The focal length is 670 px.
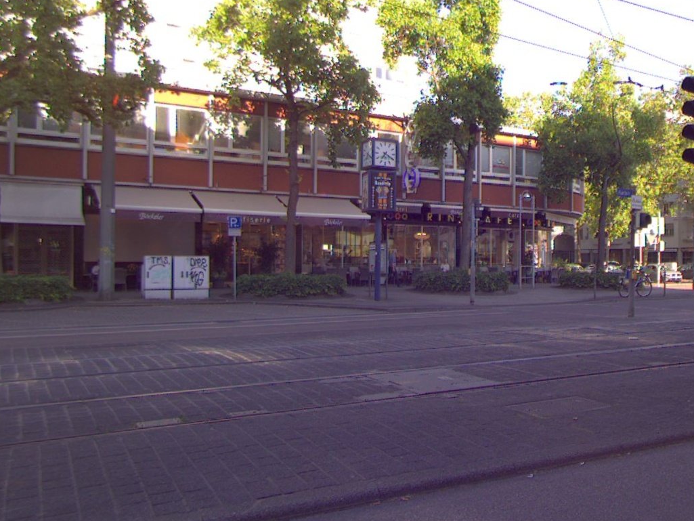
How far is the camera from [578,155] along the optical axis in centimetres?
3112

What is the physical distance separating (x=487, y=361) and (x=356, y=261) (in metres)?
25.6

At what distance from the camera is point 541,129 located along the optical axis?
107ft

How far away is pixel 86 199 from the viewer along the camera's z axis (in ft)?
92.7

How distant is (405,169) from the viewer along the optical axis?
104 feet

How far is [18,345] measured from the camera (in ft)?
35.1

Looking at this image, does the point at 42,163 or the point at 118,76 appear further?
the point at 42,163

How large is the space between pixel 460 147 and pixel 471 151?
18.9 feet

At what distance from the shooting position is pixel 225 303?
844 inches

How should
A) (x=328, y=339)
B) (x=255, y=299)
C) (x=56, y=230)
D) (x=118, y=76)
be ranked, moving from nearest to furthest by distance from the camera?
(x=328, y=339), (x=118, y=76), (x=255, y=299), (x=56, y=230)

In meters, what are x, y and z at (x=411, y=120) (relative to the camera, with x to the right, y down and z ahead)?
(3.04, -6.28, 30.92)

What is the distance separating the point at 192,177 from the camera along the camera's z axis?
28117 millimetres

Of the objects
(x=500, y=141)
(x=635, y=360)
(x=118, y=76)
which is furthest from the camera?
(x=500, y=141)

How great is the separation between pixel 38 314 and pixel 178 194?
9.30 metres

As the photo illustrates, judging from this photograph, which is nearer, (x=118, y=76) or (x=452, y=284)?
(x=118, y=76)

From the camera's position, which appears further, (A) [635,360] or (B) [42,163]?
(B) [42,163]

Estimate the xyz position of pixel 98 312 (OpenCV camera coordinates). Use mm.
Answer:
(-6416, 1313, 18867)

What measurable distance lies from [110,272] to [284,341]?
18.2 meters

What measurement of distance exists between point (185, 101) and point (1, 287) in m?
10.7

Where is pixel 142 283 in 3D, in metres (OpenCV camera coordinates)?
(-6.60, 0.72, 23.37)

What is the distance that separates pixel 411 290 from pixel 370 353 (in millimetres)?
16719

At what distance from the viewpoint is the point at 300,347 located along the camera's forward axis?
9996mm

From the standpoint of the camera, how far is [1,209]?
80.9 ft
